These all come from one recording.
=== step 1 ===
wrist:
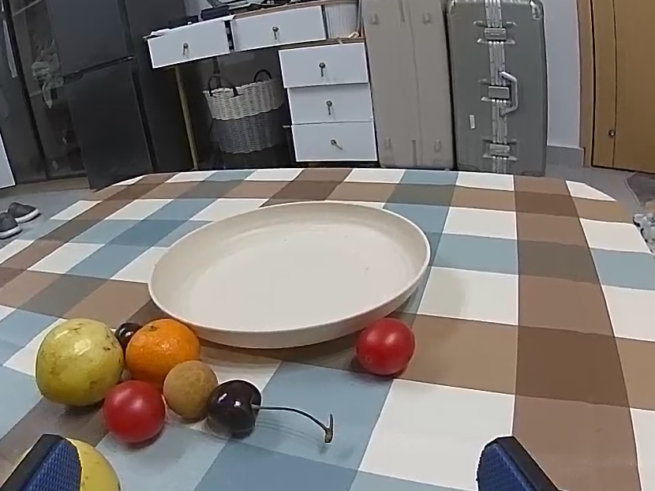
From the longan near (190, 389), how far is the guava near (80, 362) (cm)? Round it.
6

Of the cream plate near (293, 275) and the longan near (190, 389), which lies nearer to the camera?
longan

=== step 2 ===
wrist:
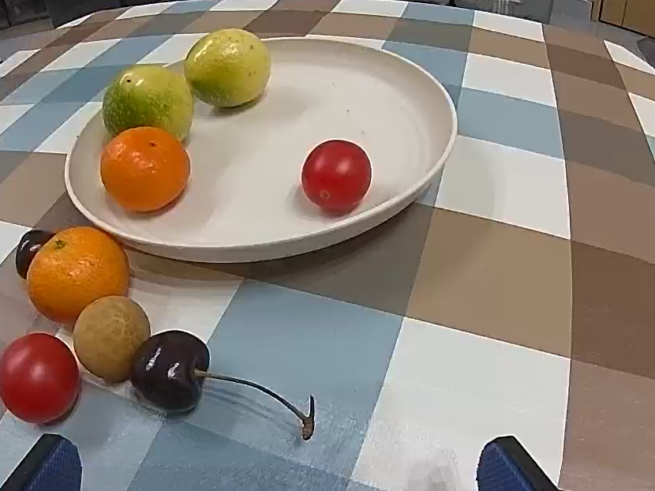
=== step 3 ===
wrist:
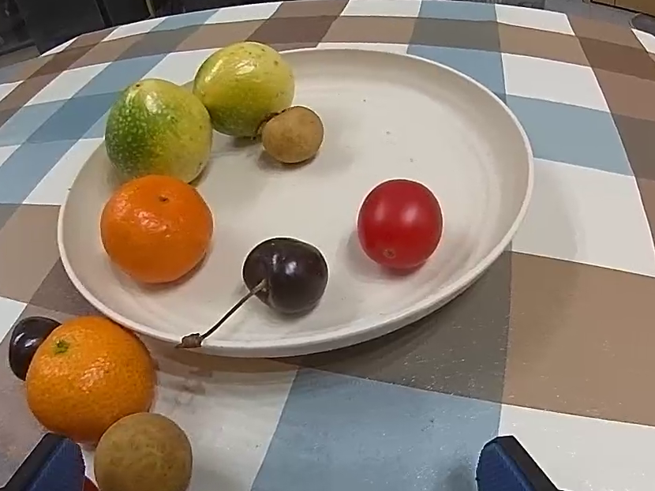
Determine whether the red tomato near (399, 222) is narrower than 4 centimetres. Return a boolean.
true

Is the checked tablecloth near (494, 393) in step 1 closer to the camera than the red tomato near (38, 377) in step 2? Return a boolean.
false

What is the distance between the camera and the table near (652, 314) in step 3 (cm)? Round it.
14

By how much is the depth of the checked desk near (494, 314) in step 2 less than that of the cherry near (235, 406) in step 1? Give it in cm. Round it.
5

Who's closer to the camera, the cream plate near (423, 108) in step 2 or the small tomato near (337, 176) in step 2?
small tomato

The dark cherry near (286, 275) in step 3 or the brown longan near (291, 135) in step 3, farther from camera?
brown longan

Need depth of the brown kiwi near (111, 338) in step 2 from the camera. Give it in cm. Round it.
16

